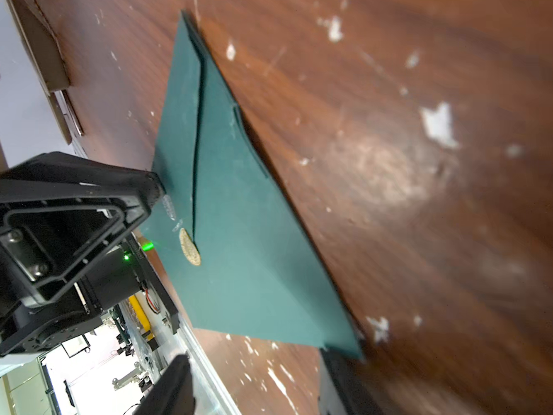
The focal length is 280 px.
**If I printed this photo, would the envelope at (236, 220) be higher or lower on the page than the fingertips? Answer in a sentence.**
In the photo, the envelope at (236, 220) appears higher than the fingertips.

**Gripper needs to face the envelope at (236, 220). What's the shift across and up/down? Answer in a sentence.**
Move 3 mm left and 31 mm up.

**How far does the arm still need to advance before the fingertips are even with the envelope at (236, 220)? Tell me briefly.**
Around 41 mm forward.

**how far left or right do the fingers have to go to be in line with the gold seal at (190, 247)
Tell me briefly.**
33 mm left, approximately.

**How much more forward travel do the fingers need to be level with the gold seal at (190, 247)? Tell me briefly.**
82 mm forward.

